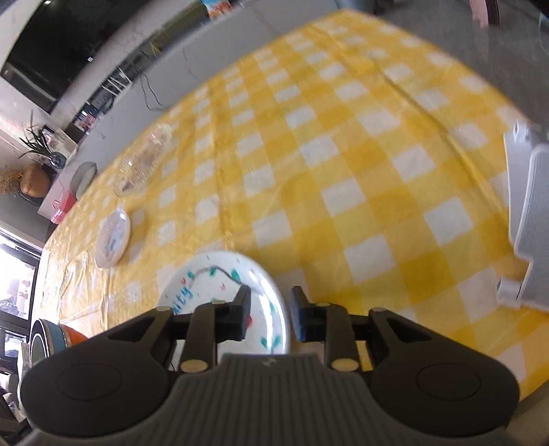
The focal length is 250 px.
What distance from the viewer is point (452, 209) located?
15.0 centimetres

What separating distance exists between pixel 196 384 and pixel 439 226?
17.3 centimetres

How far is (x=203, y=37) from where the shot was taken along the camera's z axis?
1.173m

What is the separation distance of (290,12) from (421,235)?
162.1 centimetres

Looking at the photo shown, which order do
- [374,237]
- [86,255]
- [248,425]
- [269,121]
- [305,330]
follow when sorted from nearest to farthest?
[248,425], [305,330], [374,237], [269,121], [86,255]

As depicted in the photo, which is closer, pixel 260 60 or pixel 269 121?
pixel 269 121

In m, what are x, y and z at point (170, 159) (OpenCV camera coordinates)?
(-0.152, -0.108, 0.360)

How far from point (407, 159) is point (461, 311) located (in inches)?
4.90

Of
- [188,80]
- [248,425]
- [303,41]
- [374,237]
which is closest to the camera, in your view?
[248,425]

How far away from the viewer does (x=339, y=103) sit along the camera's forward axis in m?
0.242

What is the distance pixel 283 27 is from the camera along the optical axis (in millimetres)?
1203

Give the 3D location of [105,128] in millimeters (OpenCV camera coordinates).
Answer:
(-1195, -747, 1481)

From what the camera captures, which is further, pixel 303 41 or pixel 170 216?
pixel 303 41

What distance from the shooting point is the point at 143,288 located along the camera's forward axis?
27.2 cm

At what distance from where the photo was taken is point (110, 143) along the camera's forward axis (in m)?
1.601

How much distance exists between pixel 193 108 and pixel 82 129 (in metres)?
2.021

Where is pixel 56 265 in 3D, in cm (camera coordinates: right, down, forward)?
(-56.1, 9.1, 49.8)

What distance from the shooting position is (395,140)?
0.194 m

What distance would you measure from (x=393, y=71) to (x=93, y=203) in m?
0.604

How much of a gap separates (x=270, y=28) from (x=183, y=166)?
143.3 cm

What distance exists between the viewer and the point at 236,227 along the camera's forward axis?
23.8 cm

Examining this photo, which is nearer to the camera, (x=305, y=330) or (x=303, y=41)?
(x=305, y=330)

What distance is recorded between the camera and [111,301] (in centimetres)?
29.9
